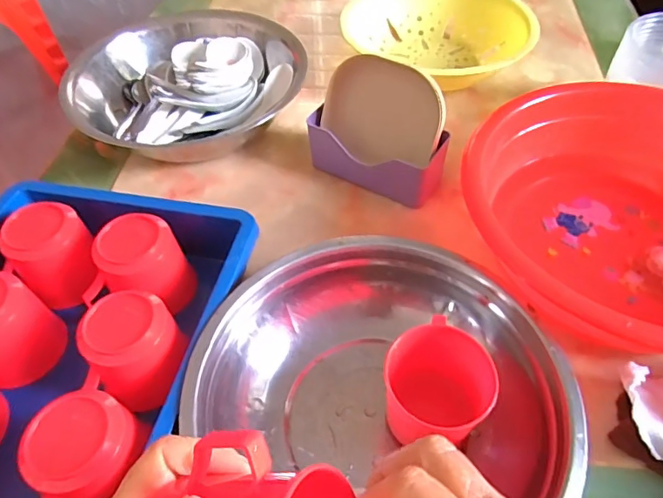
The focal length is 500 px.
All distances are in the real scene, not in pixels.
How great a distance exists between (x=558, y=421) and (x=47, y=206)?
1.469ft

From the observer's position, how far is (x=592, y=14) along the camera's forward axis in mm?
793

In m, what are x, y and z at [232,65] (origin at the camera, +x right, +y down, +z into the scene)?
(-0.117, -0.217, 0.597)

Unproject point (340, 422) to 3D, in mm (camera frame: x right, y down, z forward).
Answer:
(7, 137, 396)

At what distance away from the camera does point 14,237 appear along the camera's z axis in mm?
427

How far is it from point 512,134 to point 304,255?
244mm

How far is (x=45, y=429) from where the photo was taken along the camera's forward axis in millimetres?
316

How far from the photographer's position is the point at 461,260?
1.354ft

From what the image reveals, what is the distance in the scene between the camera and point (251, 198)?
0.558m

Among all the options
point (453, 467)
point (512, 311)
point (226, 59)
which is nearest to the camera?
point (453, 467)

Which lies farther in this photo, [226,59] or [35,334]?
[226,59]

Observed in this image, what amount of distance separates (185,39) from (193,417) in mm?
487

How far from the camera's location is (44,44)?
4.557ft

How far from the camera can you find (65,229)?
43.3 cm

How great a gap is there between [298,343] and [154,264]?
0.137m

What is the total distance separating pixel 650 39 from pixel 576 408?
431 mm

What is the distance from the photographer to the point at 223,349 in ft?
1.233

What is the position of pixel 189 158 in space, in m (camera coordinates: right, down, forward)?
(-0.158, -0.100, 0.559)

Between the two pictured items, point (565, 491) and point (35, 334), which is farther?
point (35, 334)

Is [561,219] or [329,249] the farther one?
[561,219]

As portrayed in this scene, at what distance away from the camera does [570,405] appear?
0.333 m

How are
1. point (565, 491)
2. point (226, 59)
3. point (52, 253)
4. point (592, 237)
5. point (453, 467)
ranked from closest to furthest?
point (453, 467) < point (565, 491) < point (52, 253) < point (592, 237) < point (226, 59)

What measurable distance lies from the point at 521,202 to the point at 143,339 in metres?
0.380
